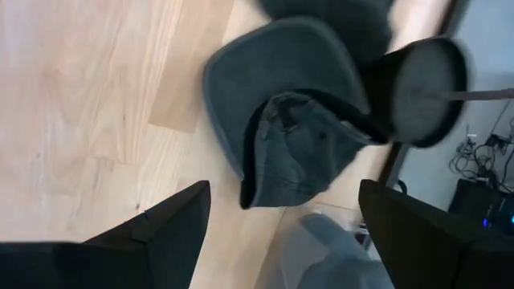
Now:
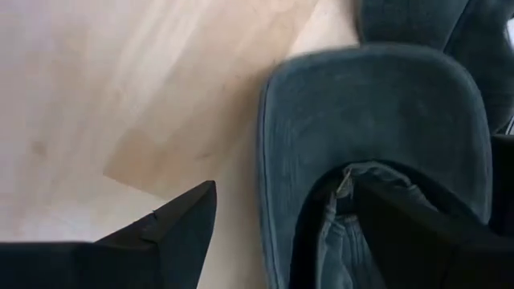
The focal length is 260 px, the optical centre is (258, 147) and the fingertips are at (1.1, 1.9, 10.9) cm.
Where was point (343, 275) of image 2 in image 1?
[288, 158]
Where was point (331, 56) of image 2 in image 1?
[246, 38]
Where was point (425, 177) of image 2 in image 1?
[321, 92]
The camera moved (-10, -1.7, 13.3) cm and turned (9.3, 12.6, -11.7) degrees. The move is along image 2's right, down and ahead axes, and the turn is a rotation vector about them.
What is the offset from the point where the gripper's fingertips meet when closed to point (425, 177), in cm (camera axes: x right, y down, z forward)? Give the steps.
Match in image 1: (321, 92)
Lens distortion: small
Without the rotation = (321, 92) rotated by (-9.3, -12.6, 11.7) degrees = (267, 143)
Disparity in x = 267 - 425 = -158 px
Pixels from centre = 267 - 258 = 9 px
Depth = (focal length * move right - pixels from centre * move ahead) / disparity = (260 * (-10) - 9 * 13.3) / (-158) = (-2600 - 119.7) / (-158) = -2719.7 / (-158) = 17.2 cm
Right of the camera ≈ 11.2 cm
Down from the camera ≈ 2.0 cm
From the fingertips = (right, down, depth) - fingertips = (11.2, 2.0, 17.2) - (1.1, 1.9, 10.9) = (10.1, 0.1, 6.3) cm
Would the fingertips close on that exact spot? no
